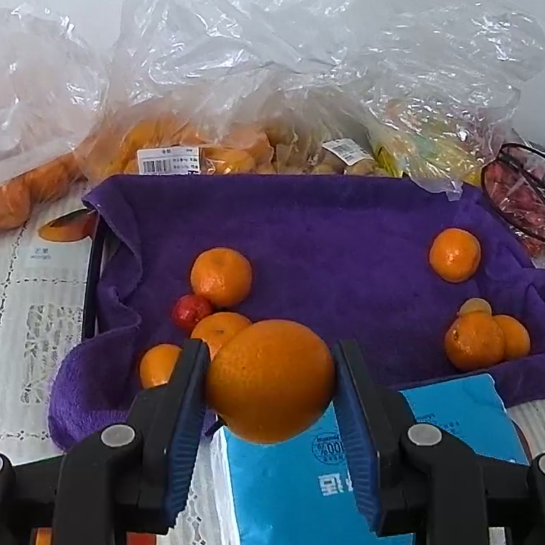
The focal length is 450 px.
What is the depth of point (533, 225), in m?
0.388
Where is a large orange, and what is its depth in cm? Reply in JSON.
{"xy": [270, 381], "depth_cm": 10.1}
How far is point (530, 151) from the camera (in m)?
0.449
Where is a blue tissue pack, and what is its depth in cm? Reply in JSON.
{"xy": [294, 527], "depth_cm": 15.2}
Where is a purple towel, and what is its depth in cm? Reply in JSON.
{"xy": [338, 250], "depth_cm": 35.9}
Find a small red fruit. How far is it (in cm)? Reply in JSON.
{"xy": [190, 309], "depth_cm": 26.8}
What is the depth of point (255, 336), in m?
0.108
